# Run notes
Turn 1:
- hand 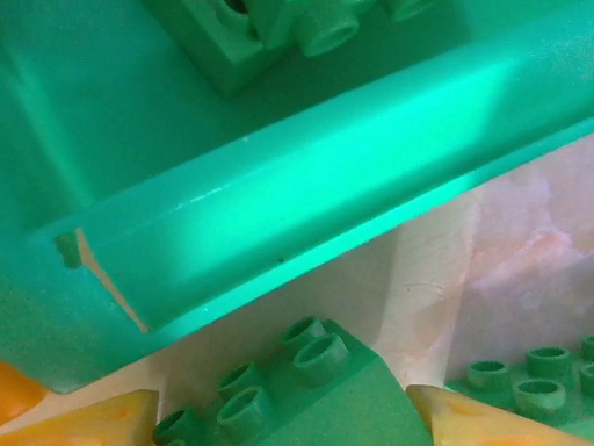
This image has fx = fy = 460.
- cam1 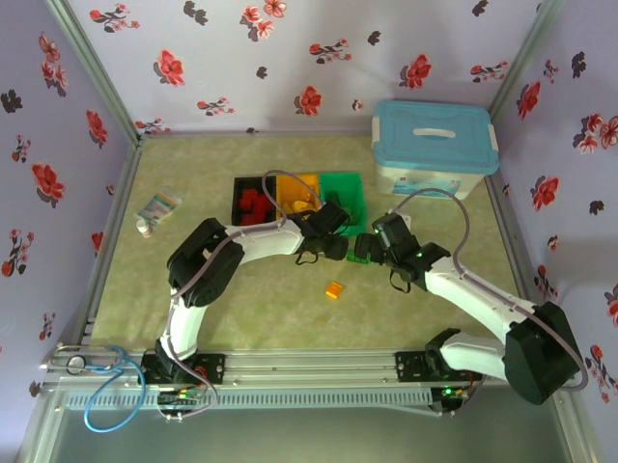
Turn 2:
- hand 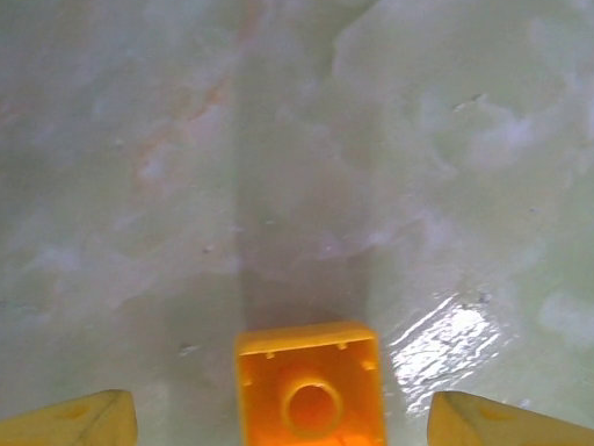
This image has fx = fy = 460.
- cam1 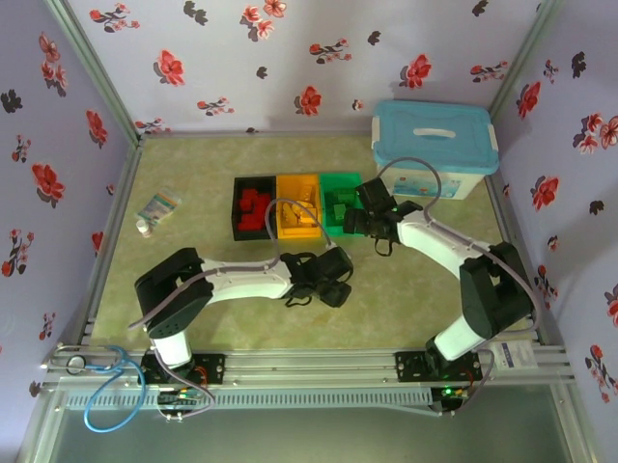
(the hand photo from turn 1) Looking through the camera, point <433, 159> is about 0.071 metres away.
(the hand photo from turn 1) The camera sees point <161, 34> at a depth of 0.096 metres.
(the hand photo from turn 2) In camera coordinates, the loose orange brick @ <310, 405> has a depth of 0.103 metres.
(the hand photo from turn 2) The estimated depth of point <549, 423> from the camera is 0.074 metres.
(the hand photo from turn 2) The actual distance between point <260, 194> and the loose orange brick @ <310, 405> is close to 0.054 metres.
